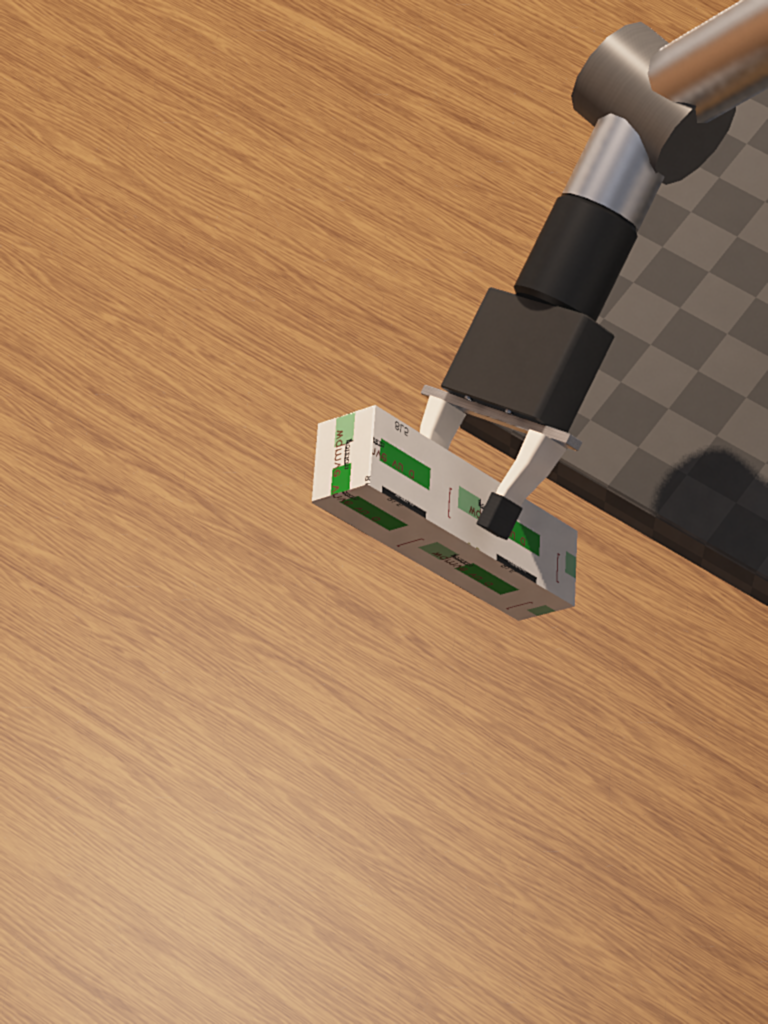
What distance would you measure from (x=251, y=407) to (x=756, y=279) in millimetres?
980

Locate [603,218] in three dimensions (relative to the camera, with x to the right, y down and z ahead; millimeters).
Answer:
(121, -162, 1505)

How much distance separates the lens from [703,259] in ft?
5.804

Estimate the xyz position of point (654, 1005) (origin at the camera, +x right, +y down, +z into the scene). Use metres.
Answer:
(0.232, 0.424, 2.337)

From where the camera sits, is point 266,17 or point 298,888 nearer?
point 298,888

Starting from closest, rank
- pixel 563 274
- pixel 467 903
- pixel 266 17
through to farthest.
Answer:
1. pixel 563 274
2. pixel 467 903
3. pixel 266 17

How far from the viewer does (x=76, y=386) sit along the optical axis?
8.787ft

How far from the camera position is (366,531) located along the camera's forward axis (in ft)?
4.865

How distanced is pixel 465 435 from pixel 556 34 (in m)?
0.530

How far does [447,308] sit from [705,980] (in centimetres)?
75.0

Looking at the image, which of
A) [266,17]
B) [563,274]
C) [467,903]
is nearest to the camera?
[563,274]

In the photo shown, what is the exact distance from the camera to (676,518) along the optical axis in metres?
1.663

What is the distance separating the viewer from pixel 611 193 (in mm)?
1507

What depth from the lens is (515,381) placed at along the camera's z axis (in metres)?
1.501

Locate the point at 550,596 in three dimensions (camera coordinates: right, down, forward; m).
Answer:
(0.095, 0.048, 1.546)

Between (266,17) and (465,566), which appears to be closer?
(465,566)

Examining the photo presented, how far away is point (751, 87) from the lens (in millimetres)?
1476

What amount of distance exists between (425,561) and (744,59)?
1.063 ft

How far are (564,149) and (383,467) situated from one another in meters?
1.454

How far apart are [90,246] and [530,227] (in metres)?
0.450

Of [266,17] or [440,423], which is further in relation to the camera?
[266,17]

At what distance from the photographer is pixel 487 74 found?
289.6 cm

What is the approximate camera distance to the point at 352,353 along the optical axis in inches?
106.34
